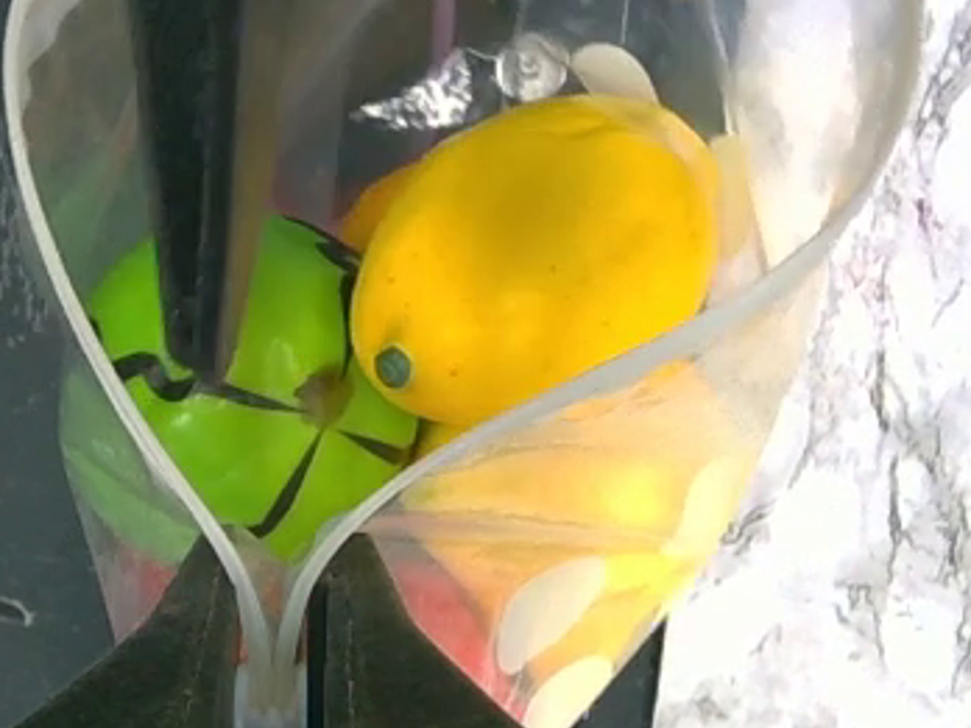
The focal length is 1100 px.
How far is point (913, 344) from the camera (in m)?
0.416
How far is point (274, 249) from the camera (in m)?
0.212
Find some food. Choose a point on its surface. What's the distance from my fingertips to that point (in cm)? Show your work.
Where the fingertips would meet: pixel (303, 550), depth ~ 14.9 cm
Food: pixel (545, 244), depth ~ 18.4 cm
Ahead = object depth - fingertip depth = 18.4 - 14.9 = 3.5 cm
Right of the fingertips ~ 3.9 cm
Down from the fingertips ~ -4.7 cm
Total distance = sqrt(ahead**2 + right**2 + down**2) = sqrt(3.5**2 + 3.9**2 + (-4.7)**2) = 7.0 cm
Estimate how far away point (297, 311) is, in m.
0.207
